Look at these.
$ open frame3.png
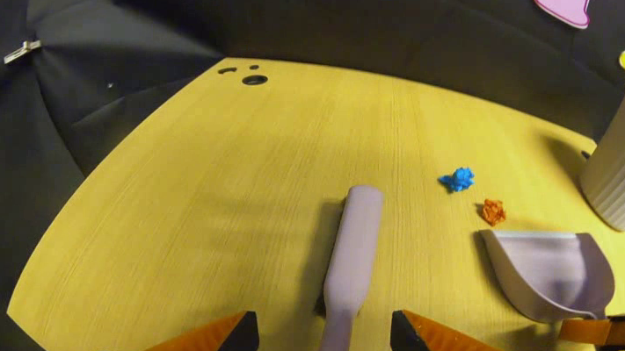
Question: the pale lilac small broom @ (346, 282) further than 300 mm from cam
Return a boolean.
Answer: False

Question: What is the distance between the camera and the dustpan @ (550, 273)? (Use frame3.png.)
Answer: 243 mm

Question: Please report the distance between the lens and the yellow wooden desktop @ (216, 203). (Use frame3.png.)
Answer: 306 mm

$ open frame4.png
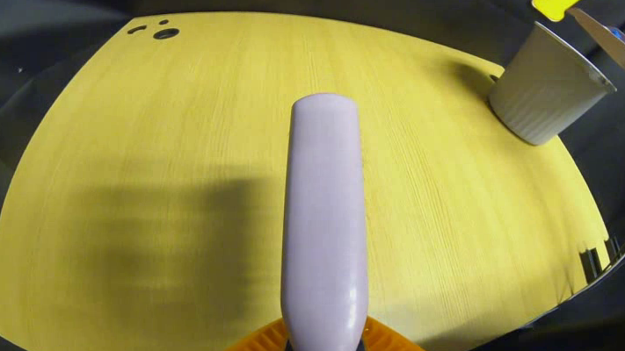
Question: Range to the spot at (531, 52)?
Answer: 355 mm

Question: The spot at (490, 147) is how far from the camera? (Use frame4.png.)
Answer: 413 mm

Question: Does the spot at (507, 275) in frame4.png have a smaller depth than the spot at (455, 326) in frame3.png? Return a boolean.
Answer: False

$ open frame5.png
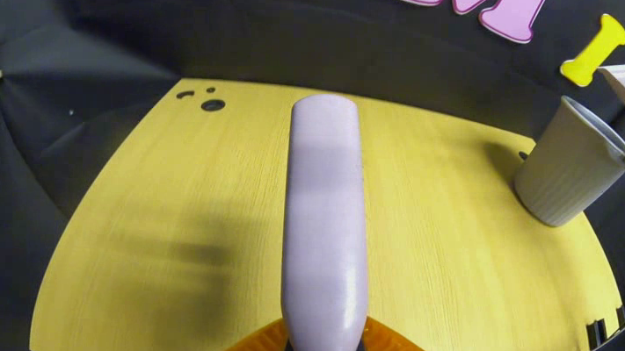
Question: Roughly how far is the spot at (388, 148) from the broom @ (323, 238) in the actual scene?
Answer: 457 mm

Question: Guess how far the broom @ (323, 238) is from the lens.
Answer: 110 mm

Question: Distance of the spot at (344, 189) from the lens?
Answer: 121 mm

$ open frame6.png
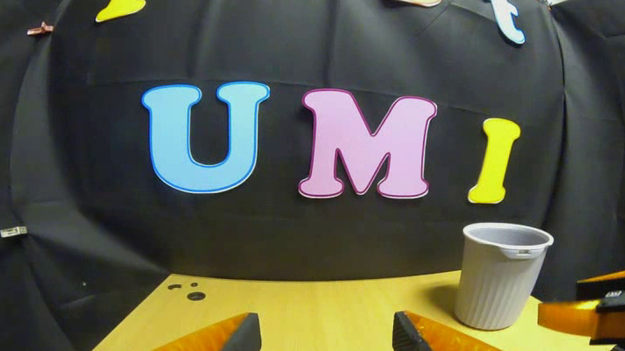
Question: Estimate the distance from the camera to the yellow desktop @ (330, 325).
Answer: 578 mm

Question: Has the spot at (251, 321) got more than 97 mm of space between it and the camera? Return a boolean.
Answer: True

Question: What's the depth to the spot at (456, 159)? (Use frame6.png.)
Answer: 765 mm

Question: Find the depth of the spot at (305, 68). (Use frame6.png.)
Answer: 698 mm

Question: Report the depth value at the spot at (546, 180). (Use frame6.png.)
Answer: 818 mm

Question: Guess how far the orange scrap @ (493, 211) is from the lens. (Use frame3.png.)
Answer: 312 mm

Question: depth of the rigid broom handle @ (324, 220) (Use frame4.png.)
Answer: 113 mm

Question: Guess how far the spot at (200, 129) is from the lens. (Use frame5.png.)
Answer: 502 mm

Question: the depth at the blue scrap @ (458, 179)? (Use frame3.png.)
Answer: 340 mm

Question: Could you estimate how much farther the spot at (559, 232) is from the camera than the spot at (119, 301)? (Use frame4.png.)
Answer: 158 mm

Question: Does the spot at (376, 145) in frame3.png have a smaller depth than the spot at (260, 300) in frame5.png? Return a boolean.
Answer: False

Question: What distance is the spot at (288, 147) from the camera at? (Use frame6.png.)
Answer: 729 mm

